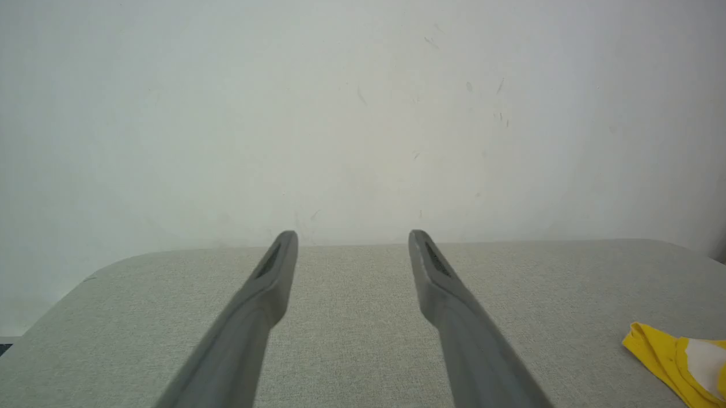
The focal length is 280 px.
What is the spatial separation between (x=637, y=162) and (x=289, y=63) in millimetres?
775

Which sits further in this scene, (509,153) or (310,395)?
(509,153)

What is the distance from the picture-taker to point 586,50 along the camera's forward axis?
496mm

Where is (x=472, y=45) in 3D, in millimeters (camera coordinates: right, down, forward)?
(187, -271, 472)

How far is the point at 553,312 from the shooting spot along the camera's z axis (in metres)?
0.311

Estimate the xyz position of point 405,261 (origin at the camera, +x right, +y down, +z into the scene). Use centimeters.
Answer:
(5.9, 8.2, 40.5)

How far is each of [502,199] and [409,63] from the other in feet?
1.163

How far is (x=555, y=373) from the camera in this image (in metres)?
0.244

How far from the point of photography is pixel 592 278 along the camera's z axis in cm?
37.2

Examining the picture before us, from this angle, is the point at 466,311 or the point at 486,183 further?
the point at 486,183

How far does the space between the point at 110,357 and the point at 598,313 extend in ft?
1.635

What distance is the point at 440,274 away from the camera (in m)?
0.079

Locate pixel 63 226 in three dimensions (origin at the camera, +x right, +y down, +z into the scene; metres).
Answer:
(-0.591, 0.045, 0.533)

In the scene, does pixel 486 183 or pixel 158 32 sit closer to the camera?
pixel 158 32

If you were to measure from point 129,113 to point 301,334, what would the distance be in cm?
46.8

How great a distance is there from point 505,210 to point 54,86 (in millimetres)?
863

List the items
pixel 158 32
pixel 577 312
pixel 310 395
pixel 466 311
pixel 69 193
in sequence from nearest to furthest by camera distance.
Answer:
pixel 466 311 < pixel 310 395 < pixel 577 312 < pixel 158 32 < pixel 69 193

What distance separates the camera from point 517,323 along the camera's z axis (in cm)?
29.6

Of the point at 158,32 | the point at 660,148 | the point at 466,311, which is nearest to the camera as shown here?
the point at 466,311

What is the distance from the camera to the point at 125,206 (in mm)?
530

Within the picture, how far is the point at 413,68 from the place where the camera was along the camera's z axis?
0.479 meters

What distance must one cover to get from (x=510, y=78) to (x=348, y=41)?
0.984 feet

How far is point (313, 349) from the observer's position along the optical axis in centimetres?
26.5
